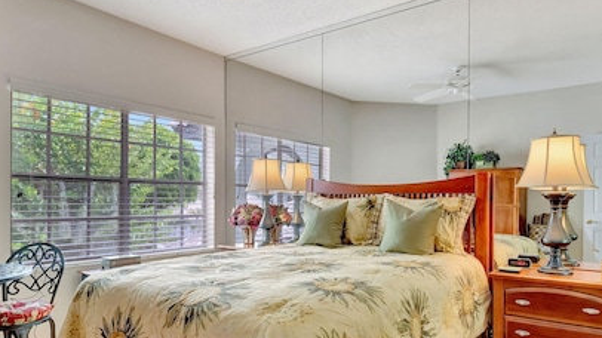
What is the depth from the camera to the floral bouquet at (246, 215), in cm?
418.4
